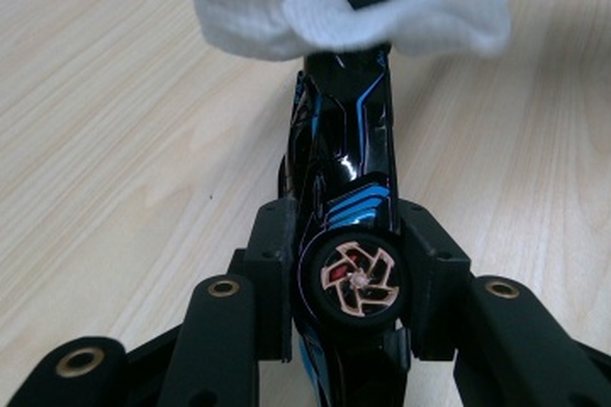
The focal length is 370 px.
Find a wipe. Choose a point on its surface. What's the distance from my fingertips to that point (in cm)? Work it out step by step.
Where the fingertips would meet: pixel (340, 224), depth ≈ 11.2 cm
Wipe: pixel (355, 24), depth ≈ 10.1 cm
Ahead = object depth − fingertip depth = 10.1 − 11.2 = -1.1 cm
Right of the fingertips ≈ 0.3 cm
Down from the fingertips ≈ -5.6 cm
Distance = √(ahead² + right² + down²) = √((-1.1)² + 0.3² + (-5.6)²) = 5.7 cm
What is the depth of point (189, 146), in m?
0.188
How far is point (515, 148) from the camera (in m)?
0.172
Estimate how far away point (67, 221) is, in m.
0.170
